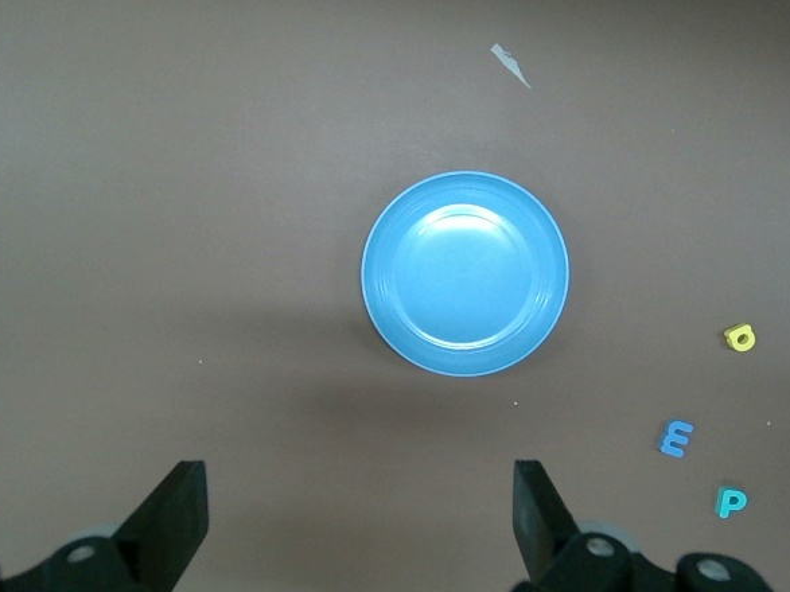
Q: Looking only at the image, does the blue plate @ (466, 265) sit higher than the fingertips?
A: Yes.
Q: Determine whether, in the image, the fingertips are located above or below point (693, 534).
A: The fingertips appear above point (693, 534) in the image.
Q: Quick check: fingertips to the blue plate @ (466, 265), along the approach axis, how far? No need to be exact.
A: 36 centimetres.
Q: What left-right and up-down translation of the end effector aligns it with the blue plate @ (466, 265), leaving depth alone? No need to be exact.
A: It needs 8 centimetres right and 4 centimetres up.
